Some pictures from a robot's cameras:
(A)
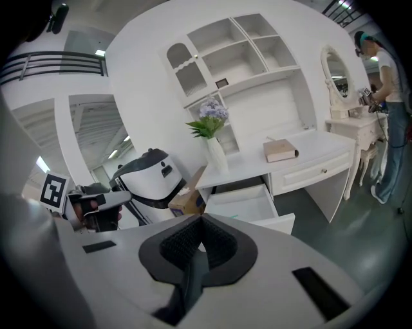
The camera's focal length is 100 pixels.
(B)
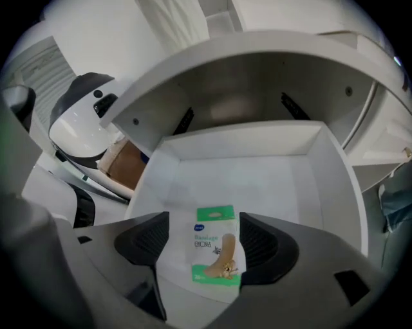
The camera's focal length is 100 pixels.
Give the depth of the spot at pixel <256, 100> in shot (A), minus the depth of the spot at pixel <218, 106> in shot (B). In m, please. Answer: 0.38 meters
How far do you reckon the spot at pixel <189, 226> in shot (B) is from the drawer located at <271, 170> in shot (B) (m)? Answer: 0.19 meters
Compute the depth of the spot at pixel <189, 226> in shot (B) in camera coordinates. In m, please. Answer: 0.17 meters
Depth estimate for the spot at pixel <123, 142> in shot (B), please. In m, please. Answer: 0.24 meters
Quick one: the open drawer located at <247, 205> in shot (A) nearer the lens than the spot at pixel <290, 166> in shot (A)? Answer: no
